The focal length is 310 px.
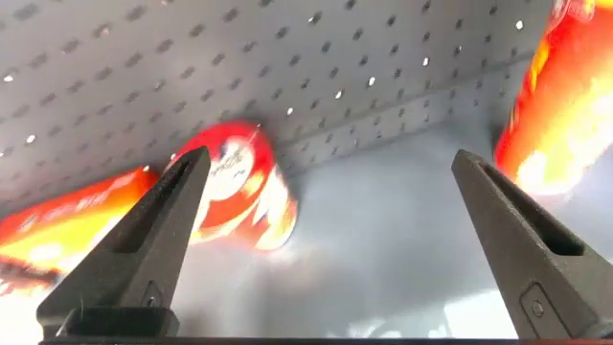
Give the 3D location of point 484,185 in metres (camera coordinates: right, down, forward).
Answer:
(0.058, 0.003, 0.102)

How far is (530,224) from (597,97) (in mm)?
140

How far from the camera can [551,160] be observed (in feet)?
0.753

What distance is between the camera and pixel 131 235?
3.24 inches

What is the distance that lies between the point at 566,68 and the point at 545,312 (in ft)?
0.533

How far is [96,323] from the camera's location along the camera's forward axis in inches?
2.40

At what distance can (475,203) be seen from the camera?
10.8 cm

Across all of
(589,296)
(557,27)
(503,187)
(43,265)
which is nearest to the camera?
(589,296)

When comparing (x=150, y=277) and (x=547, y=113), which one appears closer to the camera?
(x=150, y=277)

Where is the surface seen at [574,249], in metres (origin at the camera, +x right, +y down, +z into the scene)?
(0.069, 0.019, 0.080)

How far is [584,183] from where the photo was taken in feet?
0.868

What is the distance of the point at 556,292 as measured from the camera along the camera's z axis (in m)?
0.073

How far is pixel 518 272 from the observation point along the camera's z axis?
8.7 centimetres

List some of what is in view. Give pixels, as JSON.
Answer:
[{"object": "red cup", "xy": [239, 187]}]

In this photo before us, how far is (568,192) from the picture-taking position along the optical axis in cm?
26.4

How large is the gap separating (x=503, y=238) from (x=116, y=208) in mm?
293

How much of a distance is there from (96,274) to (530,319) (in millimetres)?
109

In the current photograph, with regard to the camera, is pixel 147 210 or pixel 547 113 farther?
pixel 547 113
